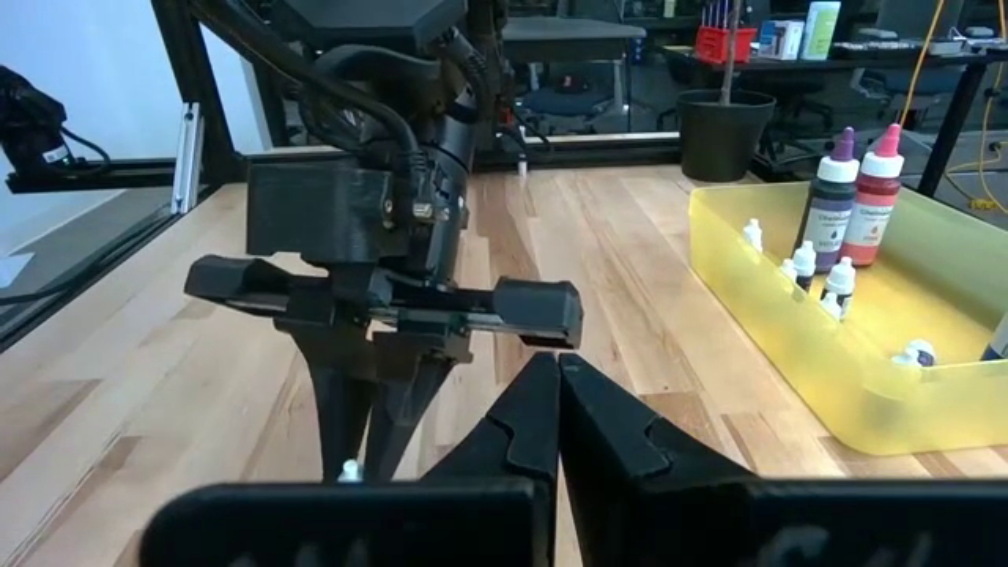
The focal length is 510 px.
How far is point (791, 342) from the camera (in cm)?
31.6
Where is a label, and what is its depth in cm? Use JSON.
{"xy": [870, 214], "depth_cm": 42.8}
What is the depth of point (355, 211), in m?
0.176
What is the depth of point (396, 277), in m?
0.212
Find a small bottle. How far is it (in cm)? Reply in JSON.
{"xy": [841, 274], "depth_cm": 36.6}
